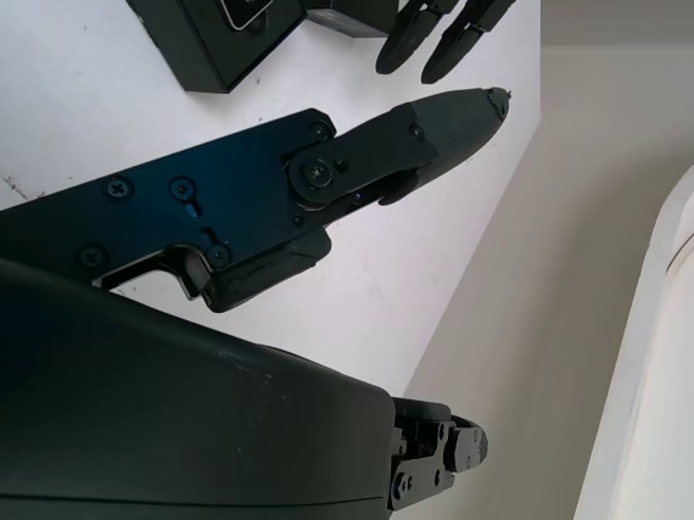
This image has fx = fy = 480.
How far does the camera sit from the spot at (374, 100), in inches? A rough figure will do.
19 in.
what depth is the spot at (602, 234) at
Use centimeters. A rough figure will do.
103 cm.
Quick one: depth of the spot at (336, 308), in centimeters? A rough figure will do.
51 cm.
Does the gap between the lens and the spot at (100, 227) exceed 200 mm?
Nope.
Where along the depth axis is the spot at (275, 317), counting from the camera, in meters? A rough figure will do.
0.42 m.
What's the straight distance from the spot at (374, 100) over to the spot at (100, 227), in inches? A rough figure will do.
17 in.
